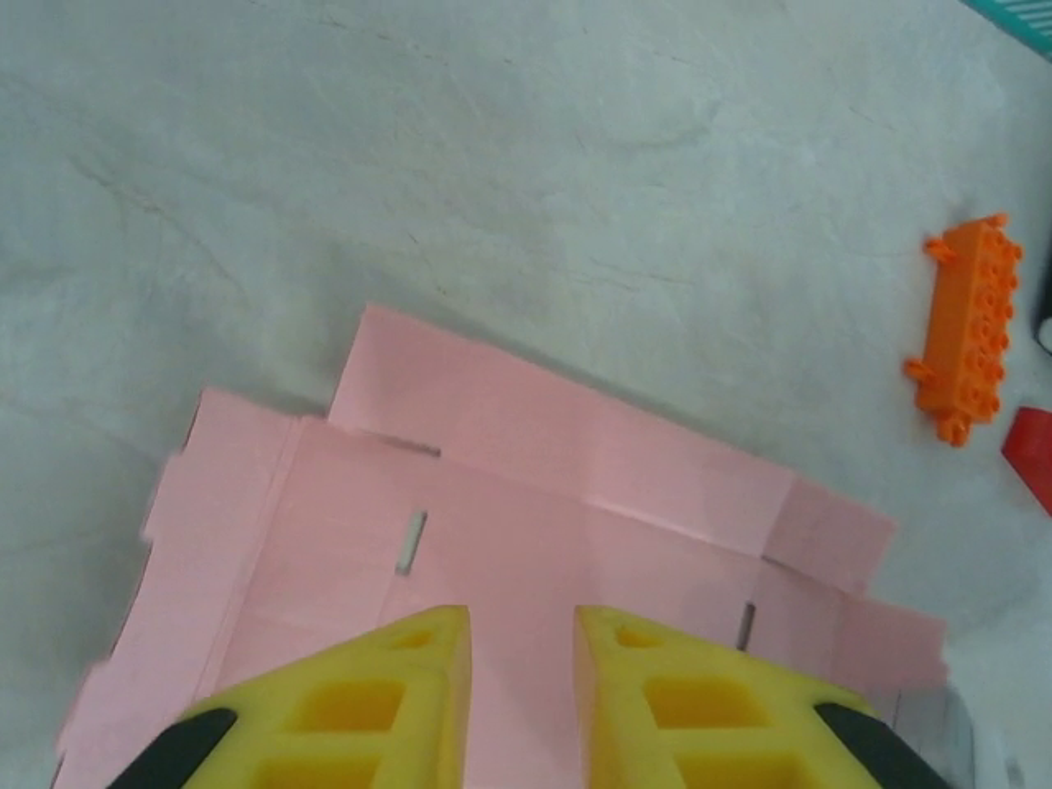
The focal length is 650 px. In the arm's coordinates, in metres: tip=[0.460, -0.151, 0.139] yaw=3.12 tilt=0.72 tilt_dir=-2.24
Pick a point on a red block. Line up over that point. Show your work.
Red block: pixel (1028, 444)
Going straight down, the gripper lands at: (342, 549)
Gap right in the picture ≈ 0.357 m
Gap up in the picture ≈ 0.031 m
Picture right, in the arm's axes = (cos(yaw), sin(yaw)) = (cos(3.12), sin(3.12)) = (-1.000, 0.022)
Picture up, in the arm's axes = (-sin(yaw), cos(yaw)) = (-0.022, -1.000)
Move = gap right × picture right + gap up × picture up = 0.357 × (-1.000, 0.022) + 0.031 × (-0.022, -1.000) = (-0.358, -0.023) m
New position = tip + move = (0.460, -0.151) + (-0.358, -0.023) = (0.102, -0.174) m
Distance to move = √((-0.358)² + (-0.023)²) = 0.359 m
Lined up already (within 0.02 m)? 0.359 ≥ 0.02, so no
